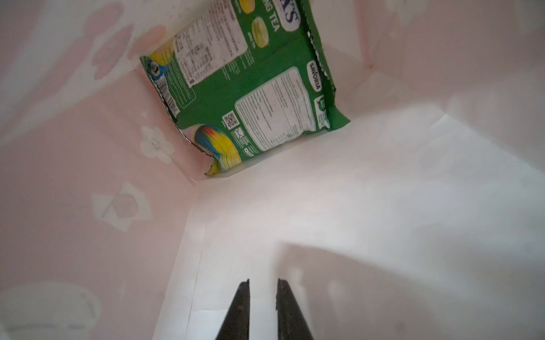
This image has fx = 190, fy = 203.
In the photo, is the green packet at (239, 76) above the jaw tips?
Yes
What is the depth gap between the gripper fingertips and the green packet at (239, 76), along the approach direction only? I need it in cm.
12.0 cm
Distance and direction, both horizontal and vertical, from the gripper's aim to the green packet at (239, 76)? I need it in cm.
Left by 1.8 cm, up by 9.1 cm
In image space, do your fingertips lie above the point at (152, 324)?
Yes
